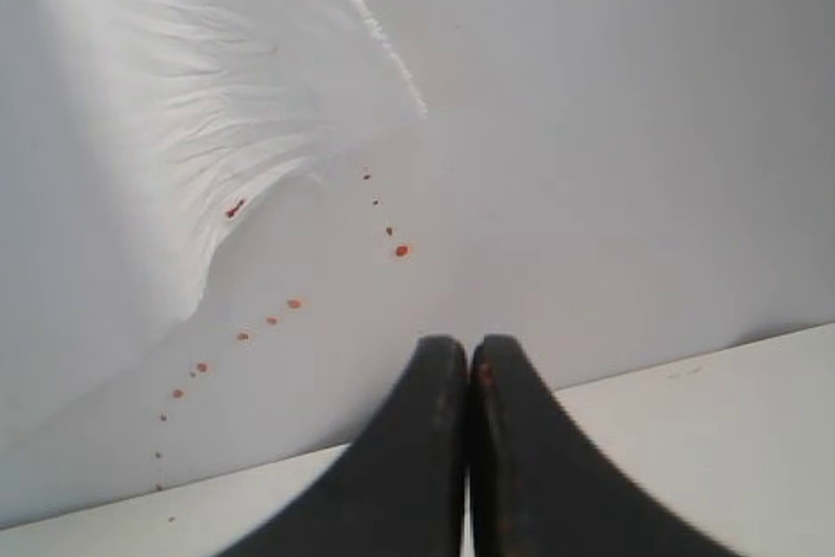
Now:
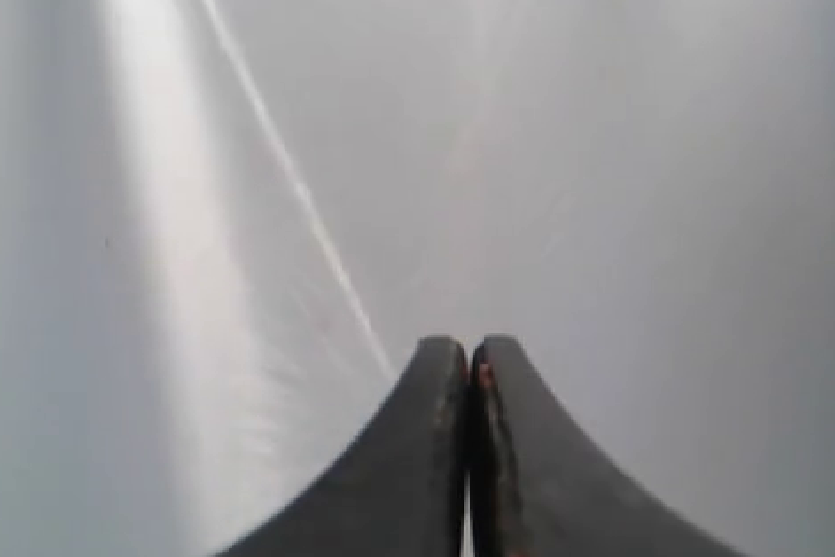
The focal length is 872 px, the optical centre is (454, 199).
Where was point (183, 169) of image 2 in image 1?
out of view
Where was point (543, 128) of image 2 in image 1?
out of view
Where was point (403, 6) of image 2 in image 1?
out of view
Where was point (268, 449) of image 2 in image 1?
[190, 64]
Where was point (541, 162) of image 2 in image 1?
out of view
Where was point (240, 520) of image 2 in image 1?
[166, 144]
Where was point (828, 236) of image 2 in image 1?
out of view
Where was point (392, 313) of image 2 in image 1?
out of view
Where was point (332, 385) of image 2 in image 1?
out of view
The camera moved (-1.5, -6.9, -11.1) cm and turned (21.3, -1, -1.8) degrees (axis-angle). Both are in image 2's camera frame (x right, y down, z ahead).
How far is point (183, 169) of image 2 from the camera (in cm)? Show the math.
In image 1: out of view, so can't triangulate
Depth by eye ≈ 58.8 cm
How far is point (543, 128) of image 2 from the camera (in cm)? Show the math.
In image 1: out of view, so can't triangulate
Depth by eye ≈ 62.5 cm
